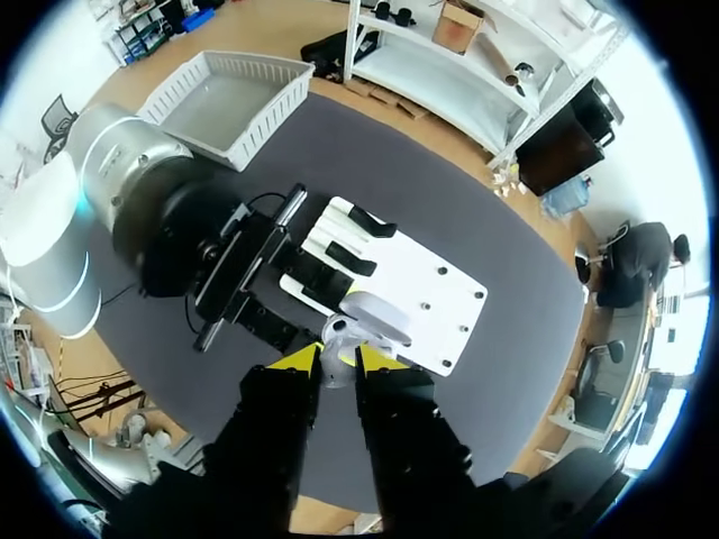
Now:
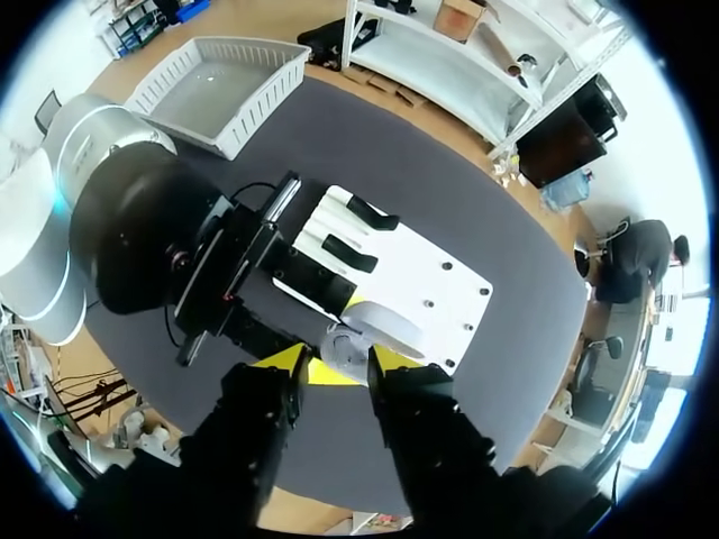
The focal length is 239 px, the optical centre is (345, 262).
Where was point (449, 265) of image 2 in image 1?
[445, 270]
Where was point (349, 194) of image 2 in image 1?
[351, 205]
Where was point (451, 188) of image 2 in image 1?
[446, 197]
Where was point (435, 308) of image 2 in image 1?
[431, 310]
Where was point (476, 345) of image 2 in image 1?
[472, 346]
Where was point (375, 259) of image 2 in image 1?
[374, 264]
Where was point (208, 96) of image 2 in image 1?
[217, 109]
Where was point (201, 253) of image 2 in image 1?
[223, 250]
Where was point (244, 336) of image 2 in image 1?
[257, 322]
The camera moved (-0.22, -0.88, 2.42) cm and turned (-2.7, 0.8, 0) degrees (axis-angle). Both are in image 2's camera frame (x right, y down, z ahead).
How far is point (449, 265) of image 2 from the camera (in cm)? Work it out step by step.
Same point in image 1: (445, 270)
Lens distortion: too large to triangulate
Depth ≈ 31.3 cm
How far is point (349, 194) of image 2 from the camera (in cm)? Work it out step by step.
Same point in image 1: (351, 205)
Lens distortion: small
Without the rotation = (351, 205) rotated by (2.7, -0.8, 0) degrees = (348, 193)
Parallax in x = 348 - 349 = -1 px, too small to triangulate
Depth ≈ 31.8 cm
